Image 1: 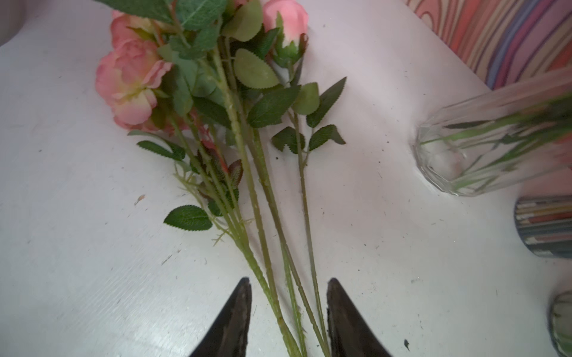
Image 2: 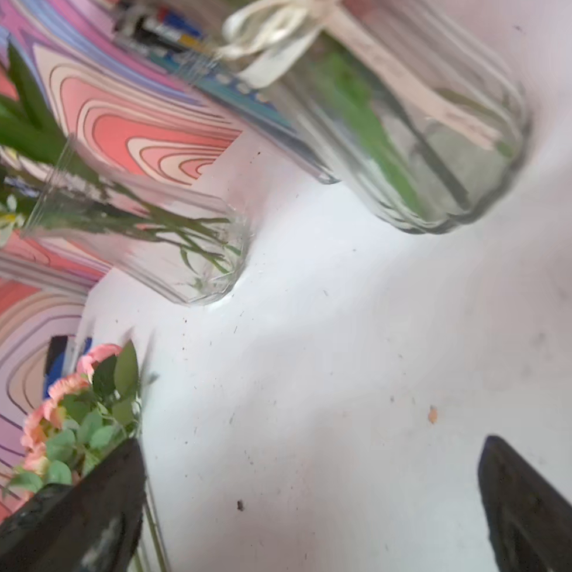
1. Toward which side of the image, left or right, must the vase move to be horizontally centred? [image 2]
right
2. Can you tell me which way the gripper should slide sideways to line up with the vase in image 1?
right
